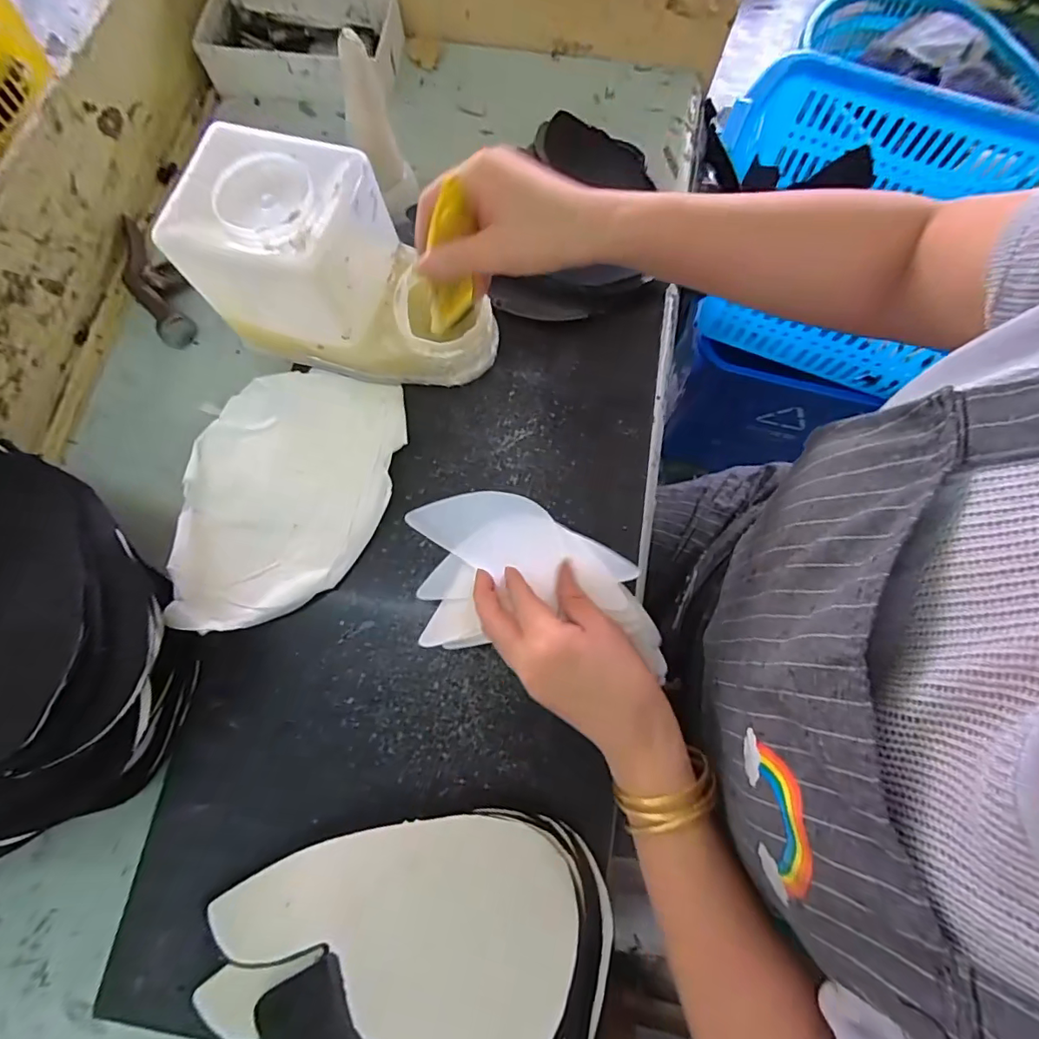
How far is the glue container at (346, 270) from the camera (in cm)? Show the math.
Edge pixels: (216, 123), (462, 386)
Real size: about 25.9 cm
Size in pixels = sqrt((462 - 216)^2 + (386 - 123)^2) = 360 px
Focal length: about 520 px
Distance = focal length * real size / size in pixels = 520 * 25.9 / 360 = 37.4 cm
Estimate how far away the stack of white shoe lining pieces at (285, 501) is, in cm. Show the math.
Edge pixels: (277, 373), (277, 618)
Real size: about 18.5 cm
Size in pixels = 618 - 373 = 245 px
Distance = focal length * real size / size in pixels = 520 * 18.5 / 245 = 39.3 cm
